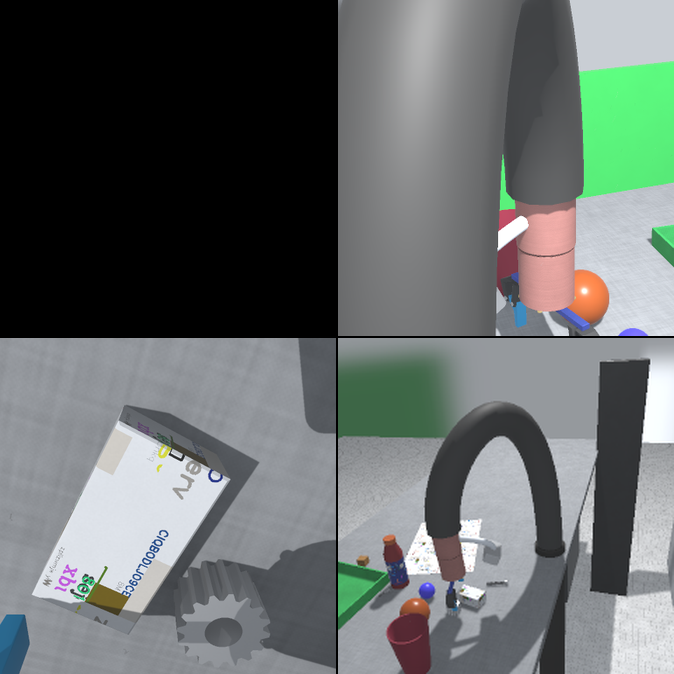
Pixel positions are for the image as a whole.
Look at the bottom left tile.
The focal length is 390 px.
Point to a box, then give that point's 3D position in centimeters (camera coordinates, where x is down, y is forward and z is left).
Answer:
[131,522], at (0.5, 11.3, 1.1)

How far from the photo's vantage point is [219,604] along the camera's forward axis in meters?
0.132

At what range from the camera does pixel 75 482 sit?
0.444 feet

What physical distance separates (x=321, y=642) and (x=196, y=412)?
11.4 centimetres

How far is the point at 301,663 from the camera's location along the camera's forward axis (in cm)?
17.4

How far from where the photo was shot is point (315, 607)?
162 mm

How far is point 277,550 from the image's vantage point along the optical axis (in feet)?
0.492

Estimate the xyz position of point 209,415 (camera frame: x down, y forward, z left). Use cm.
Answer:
(-3.0, 12.8, -1.3)

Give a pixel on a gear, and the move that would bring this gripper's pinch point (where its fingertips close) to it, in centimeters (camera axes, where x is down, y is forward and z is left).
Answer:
[216,601], offset (-0.6, 1.3, -1.1)

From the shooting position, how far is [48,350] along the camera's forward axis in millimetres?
118

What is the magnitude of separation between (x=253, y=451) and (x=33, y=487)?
7.8 cm

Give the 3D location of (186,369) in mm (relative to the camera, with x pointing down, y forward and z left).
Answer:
(-43, 122, -6)

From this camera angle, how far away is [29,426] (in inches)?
4.99

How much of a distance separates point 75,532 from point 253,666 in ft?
0.359

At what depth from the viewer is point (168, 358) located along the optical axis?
0.120 meters

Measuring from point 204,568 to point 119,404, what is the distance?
0.067m
